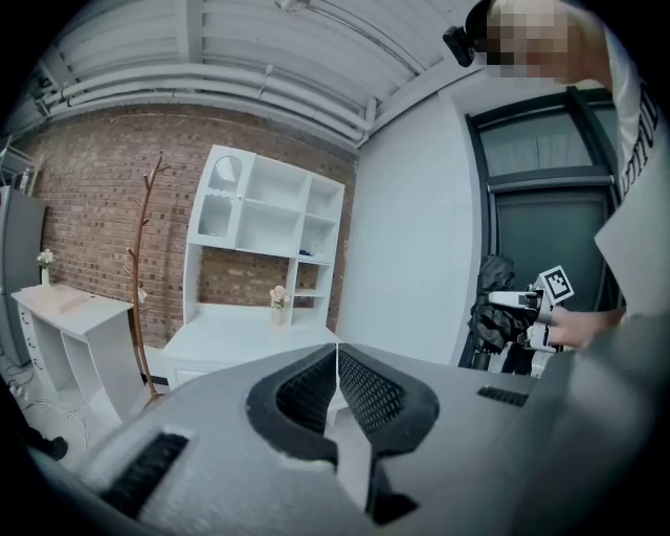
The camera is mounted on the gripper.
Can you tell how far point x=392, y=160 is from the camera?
About 114.8 cm
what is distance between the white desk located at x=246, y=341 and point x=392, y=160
About 169.1 cm
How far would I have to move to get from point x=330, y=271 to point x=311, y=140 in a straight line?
About 131.6 cm
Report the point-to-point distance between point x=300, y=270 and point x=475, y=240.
About 127.1 cm
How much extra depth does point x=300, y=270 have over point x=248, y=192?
About 37.0 cm
